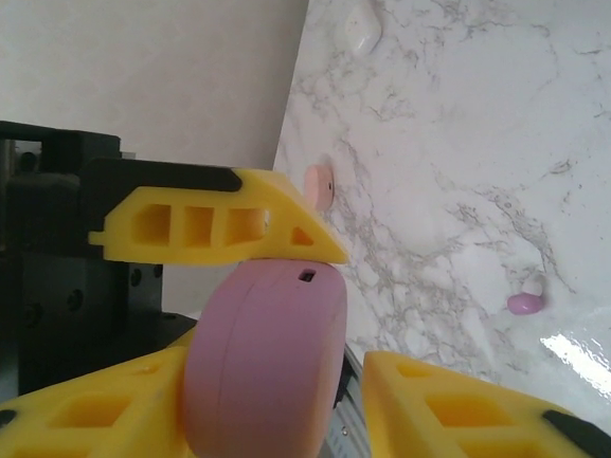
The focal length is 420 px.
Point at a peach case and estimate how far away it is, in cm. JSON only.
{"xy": [319, 182], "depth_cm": 52.1}
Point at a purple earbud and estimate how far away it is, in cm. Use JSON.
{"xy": [526, 303], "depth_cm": 27.5}
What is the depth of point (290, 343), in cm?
7.8
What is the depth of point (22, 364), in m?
0.106
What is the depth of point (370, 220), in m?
0.456
